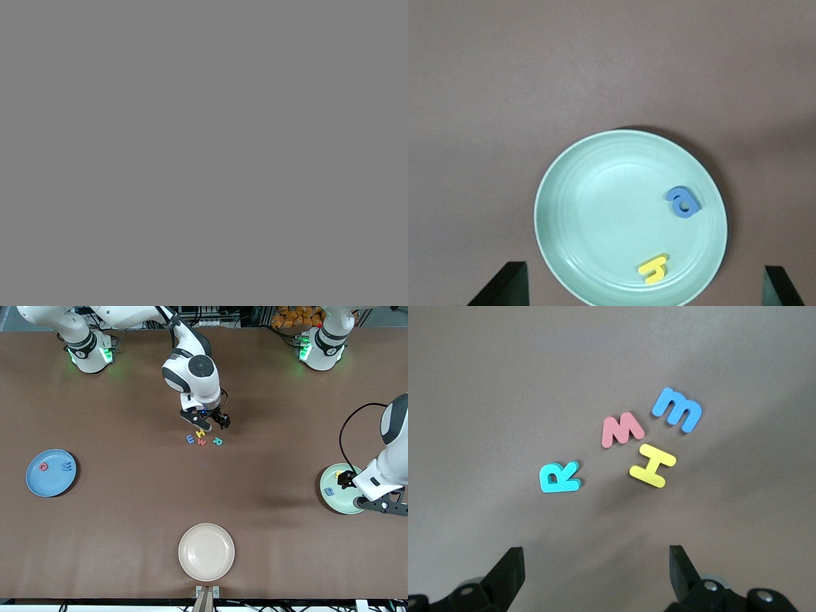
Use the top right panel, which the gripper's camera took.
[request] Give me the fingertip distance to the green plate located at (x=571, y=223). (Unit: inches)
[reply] 11.3 in.
